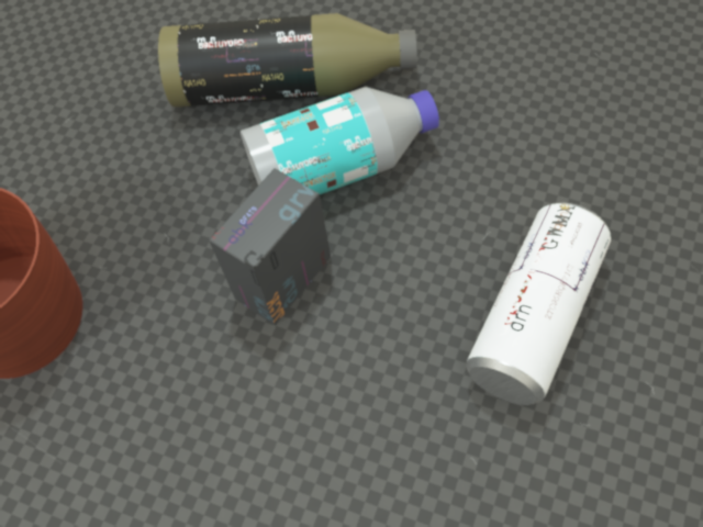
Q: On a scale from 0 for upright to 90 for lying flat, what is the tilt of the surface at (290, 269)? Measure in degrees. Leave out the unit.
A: 0
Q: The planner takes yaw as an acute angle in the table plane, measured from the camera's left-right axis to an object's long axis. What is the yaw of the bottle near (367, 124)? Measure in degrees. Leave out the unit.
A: 22
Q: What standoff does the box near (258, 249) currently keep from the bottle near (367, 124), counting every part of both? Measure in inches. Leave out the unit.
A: 0.4
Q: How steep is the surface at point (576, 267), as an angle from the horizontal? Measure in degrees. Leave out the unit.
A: 29
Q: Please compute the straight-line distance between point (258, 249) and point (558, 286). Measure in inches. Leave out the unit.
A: 7.6
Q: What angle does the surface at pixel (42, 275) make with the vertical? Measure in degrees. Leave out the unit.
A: 1
